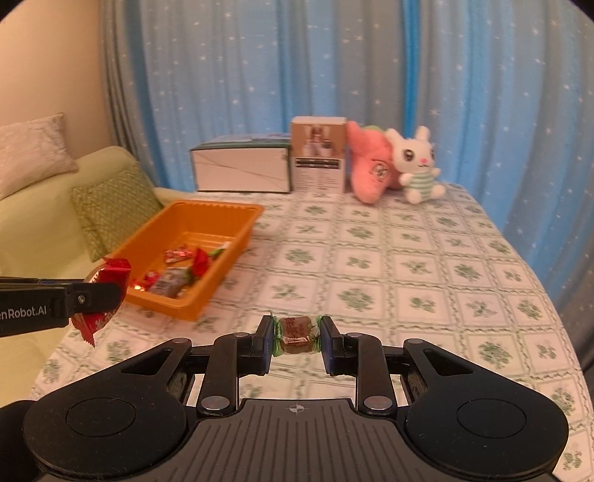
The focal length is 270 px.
1. Is pixel [427, 121] more than 49 inches from where the picture was taken? Return a boolean.
False
2. Is pixel [372, 229] more than 40 inches from where the picture was taken? Return a boolean.
False
3. Is pixel [418, 160] more than 13 inches from where the picture was taken? Return a boolean.
True
4. Is pixel [415, 251] more than 40 inches from where the picture was taken? Return a boolean.
False
5. Is pixel [514, 344] more than 20 inches from where the picture was taken? Return a boolean.
False
6. Is pixel [495, 156] more than 40 inches from where the picture was taken? Return a boolean.
False
7. Let me know the depth of pixel [285, 215]. Give it in inches.
About 23.7 inches from the camera.
8. Let me check the distance from pixel [418, 160] to pixel [285, 215]. Give it in inches.
13.3 inches or so.
